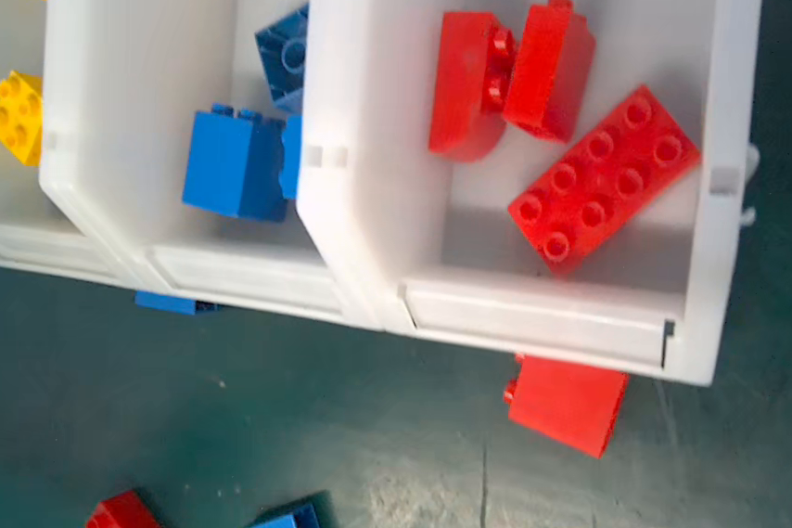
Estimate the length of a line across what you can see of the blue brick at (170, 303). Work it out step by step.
True span ≈ 4.0 cm
Edge pixels: (136, 298), (216, 310)
Span in pixels = √((216 - 136)² + (310 - 298)²) = 81 px
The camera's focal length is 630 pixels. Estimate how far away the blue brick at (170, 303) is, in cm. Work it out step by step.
Depth = focal length × true span / span in pixels = 630 × 4.0 / 81 = 31.1 cm
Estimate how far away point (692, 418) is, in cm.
23.5
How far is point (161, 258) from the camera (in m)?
0.269
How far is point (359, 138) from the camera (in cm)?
19.5
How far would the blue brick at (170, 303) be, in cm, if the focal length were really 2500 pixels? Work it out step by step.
Depth = focal length × true span / span in pixels = 2500 × 4.0 / 81 = 123.5 cm
